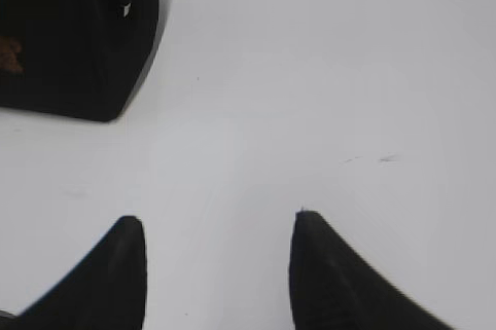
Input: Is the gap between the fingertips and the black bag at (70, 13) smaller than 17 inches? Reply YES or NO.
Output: YES.
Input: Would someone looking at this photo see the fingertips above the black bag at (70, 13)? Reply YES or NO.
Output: NO.
